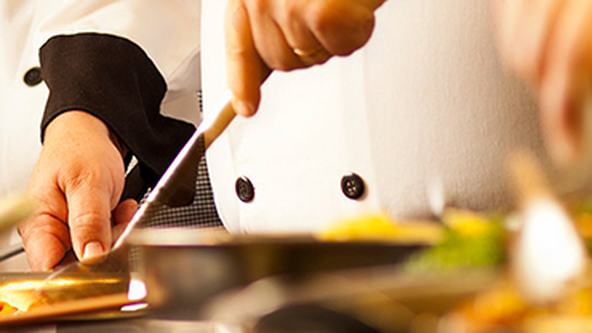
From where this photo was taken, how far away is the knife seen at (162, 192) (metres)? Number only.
1.20
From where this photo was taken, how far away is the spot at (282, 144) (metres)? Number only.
1.50
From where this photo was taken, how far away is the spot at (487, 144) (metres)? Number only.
1.34
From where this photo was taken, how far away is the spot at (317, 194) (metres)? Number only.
1.46
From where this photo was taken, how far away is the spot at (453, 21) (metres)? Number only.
1.37
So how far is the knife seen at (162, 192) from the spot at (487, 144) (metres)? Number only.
0.30
